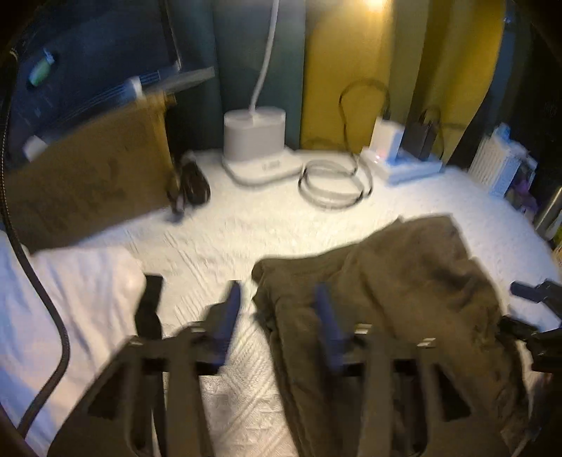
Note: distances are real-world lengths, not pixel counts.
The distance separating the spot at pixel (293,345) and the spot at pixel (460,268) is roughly 0.185 m.
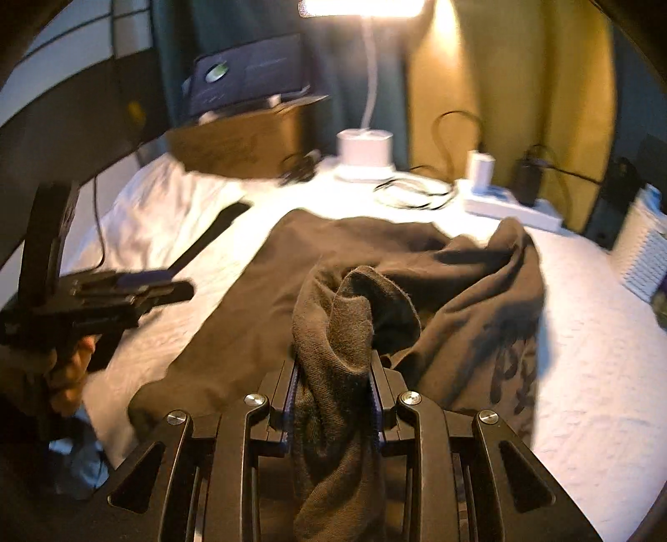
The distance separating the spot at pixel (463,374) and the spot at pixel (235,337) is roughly 0.174 m.
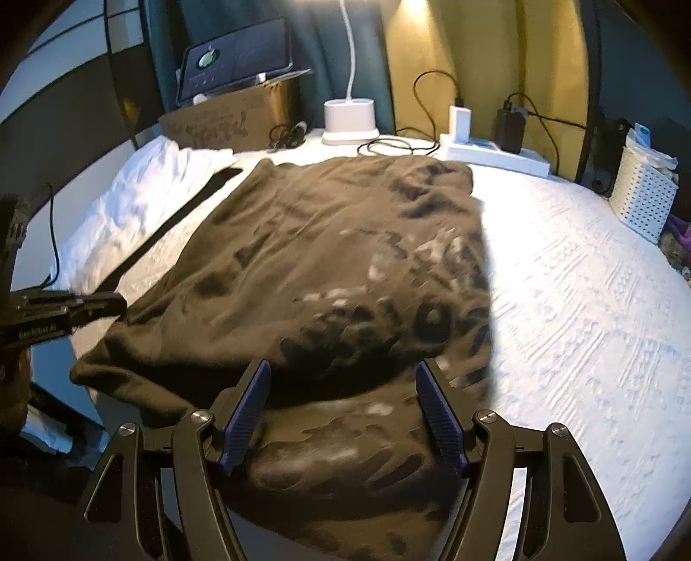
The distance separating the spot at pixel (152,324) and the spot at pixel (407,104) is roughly 0.500 m.
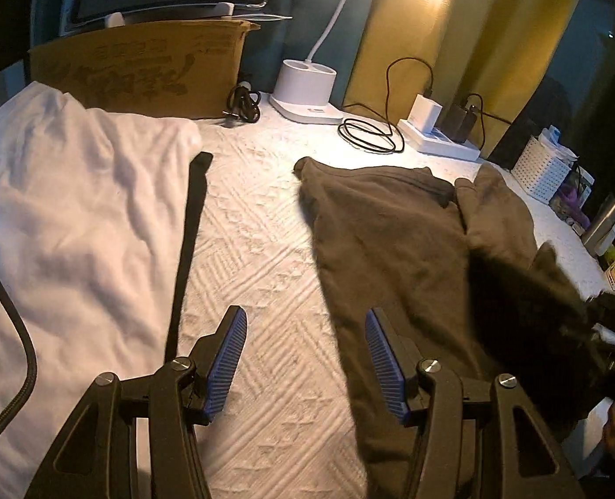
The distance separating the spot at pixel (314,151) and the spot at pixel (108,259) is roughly 0.248 m.
